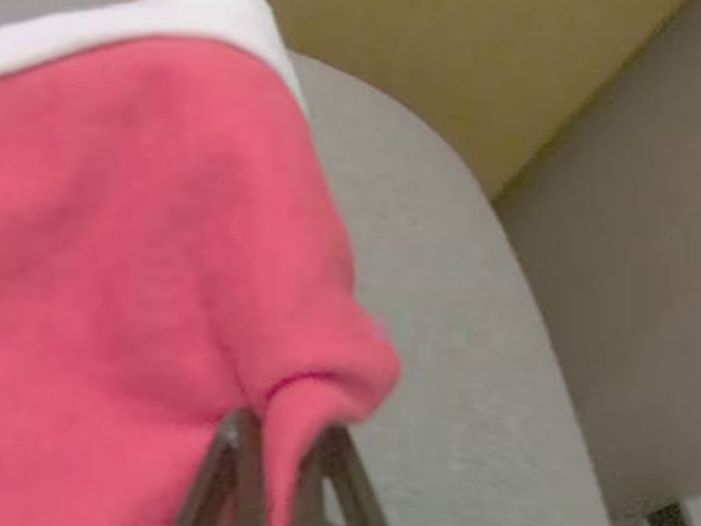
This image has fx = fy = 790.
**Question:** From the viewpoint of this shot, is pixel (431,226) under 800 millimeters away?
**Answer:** yes

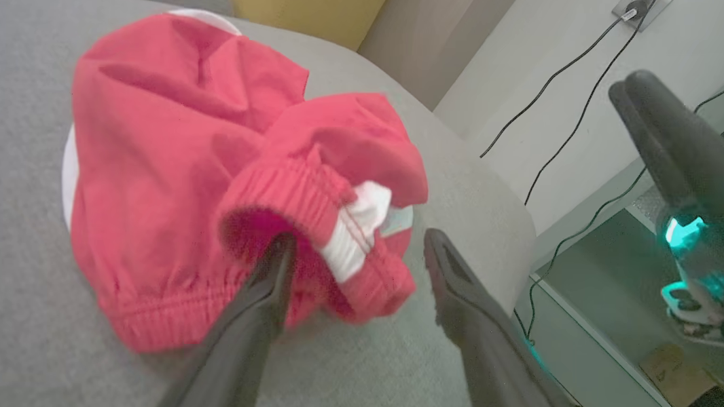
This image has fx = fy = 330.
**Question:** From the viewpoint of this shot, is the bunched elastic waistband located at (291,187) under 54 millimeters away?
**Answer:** no

